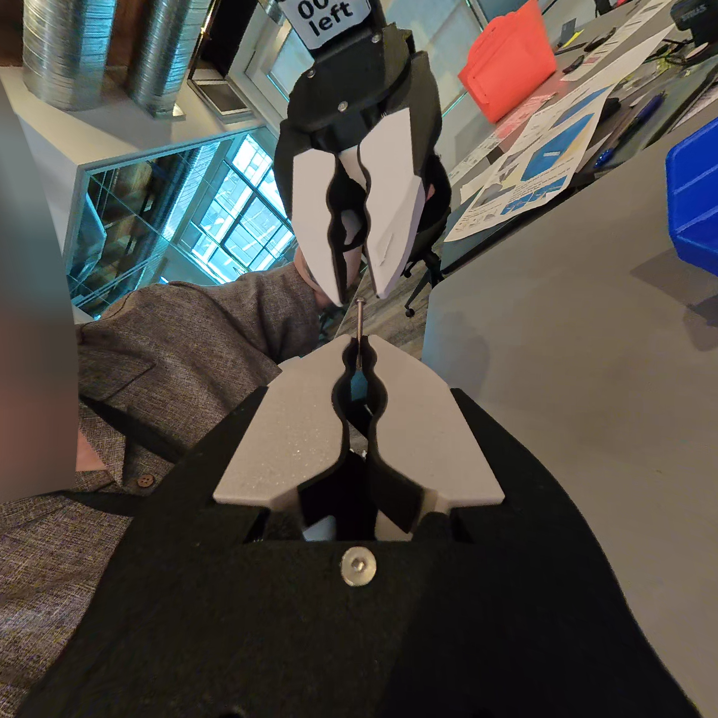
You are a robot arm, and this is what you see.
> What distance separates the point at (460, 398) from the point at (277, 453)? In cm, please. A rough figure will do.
6 centimeters
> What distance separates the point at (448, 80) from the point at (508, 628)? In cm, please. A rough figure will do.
518 centimeters
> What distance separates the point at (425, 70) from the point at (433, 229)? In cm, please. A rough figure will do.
185 centimeters
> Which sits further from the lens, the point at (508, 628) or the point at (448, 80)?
the point at (448, 80)
